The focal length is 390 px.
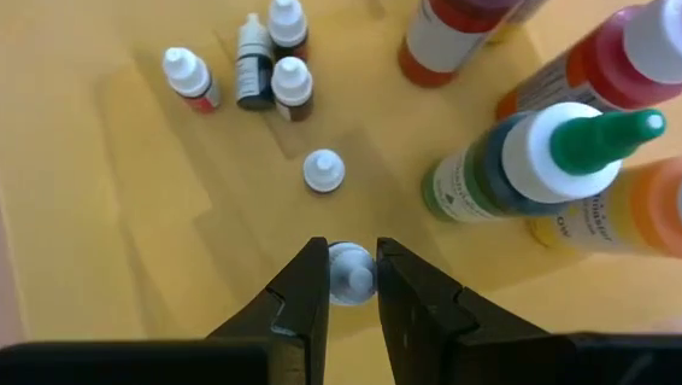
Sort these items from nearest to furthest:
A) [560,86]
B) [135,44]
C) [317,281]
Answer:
[317,281]
[560,86]
[135,44]

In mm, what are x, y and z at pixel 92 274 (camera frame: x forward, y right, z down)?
(189, -124, 41)

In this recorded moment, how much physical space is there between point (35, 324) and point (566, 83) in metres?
0.261

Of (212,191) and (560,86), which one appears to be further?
(212,191)

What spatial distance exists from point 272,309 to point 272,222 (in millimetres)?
134

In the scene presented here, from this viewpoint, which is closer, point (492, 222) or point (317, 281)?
point (317, 281)

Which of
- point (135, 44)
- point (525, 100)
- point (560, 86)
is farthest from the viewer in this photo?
point (135, 44)

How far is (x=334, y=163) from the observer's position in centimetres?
15.8

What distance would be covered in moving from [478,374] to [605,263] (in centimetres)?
18.9

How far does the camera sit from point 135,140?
0.198 m

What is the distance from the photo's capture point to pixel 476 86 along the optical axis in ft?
0.696

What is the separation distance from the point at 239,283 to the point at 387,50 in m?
0.144

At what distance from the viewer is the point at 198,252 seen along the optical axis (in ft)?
0.635

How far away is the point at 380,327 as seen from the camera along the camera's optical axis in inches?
7.67

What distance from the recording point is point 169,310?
189 millimetres

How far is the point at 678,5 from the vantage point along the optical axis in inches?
4.56

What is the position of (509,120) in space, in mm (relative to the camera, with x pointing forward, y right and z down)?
(130, 54, -23)

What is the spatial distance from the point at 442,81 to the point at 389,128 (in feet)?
0.116

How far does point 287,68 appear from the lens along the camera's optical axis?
0.158 metres

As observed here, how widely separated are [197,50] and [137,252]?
110 millimetres

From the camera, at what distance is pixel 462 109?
0.210 metres

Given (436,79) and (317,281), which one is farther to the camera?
(436,79)

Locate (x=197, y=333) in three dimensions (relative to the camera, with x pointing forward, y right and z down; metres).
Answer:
(0.189, -0.071, 0.069)
